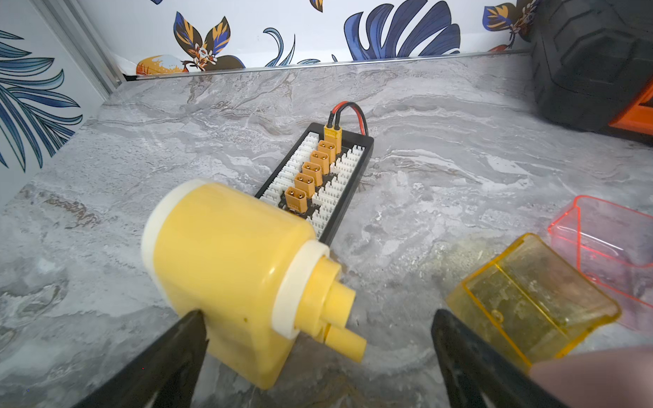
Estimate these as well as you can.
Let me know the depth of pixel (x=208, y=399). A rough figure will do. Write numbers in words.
Thirteen centimetres
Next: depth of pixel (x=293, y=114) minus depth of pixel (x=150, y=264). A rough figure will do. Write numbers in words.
Nineteen centimetres
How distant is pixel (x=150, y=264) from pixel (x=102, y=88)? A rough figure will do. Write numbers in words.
Forty-four centimetres
